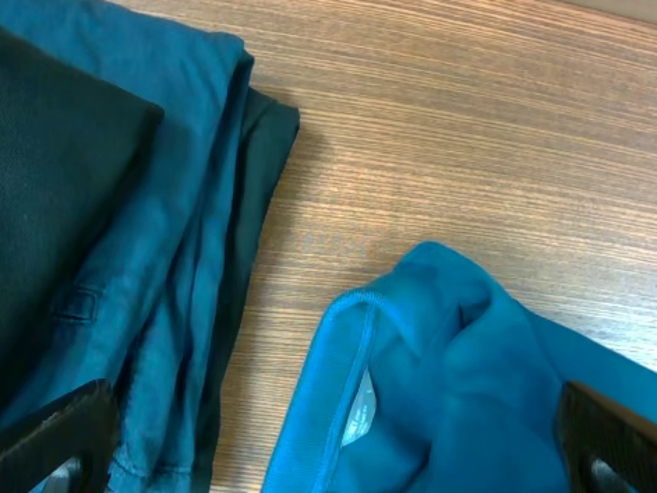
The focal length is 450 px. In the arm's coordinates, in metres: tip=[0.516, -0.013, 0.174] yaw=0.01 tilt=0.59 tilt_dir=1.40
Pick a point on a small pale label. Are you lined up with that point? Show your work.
Small pale label: pixel (361, 414)
Going straight down, the gripper lands at: (300, 334)
Offset right in the image: about 0.038 m
Offset up in the image: about -0.046 m
Image right, in the arm's axes = (cos(yaw), sin(yaw)) = (cos(0.01), sin(0.01)) = (1.000, 0.010)
Image up, in the arm's axes = (-sin(yaw), cos(yaw)) = (-0.010, 1.000)
Move = offset right * image right + offset up * image up = 0.038 * (1.000, 0.010) + (-0.046) * (-0.010, 1.000) = (0.038, -0.046) m
New position = tip + move = (0.516, -0.013) + (0.038, -0.046) = (0.554, -0.059) m
Distance to move = sqrt(0.038^2 + (-0.046)^2) = 0.060 m
Lined up (within 0.02 m)? 0.060 >= 0.02, so no
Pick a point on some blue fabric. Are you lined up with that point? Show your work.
Blue fabric: pixel (470, 361)
Going straight down, the gripper lands at: (300, 334)
Offset right in the image: about 0.094 m
Offset up in the image: about -0.012 m
Image right, in the arm's axes = (cos(yaw), sin(yaw)) = (cos(0.01), sin(0.01)) = (1.000, 0.010)
Image up, in the arm's axes = (-sin(yaw), cos(yaw)) = (-0.010, 1.000)
Move = offset right * image right + offset up * image up = 0.094 * (1.000, 0.010) + (-0.012) * (-0.010, 1.000) = (0.094, -0.011) m
New position = tip + move = (0.516, -0.013) + (0.094, -0.011) = (0.610, -0.024) m
Distance to move = sqrt(0.094^2 + (-0.011)^2) = 0.095 m
Lined up (within 0.02 m)? 0.095 >= 0.02, so no
